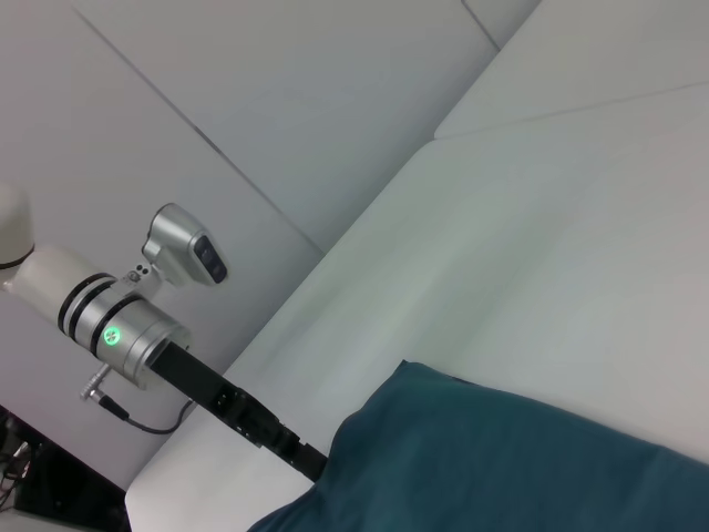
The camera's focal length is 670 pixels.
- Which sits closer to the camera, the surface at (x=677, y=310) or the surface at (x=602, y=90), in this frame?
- It's the surface at (x=677, y=310).
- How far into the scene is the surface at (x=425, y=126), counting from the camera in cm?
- The camera is 99.3 centimeters from the surface at (x=425, y=126).
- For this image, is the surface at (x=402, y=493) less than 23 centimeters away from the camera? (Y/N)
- N
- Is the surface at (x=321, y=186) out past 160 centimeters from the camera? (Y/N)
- N
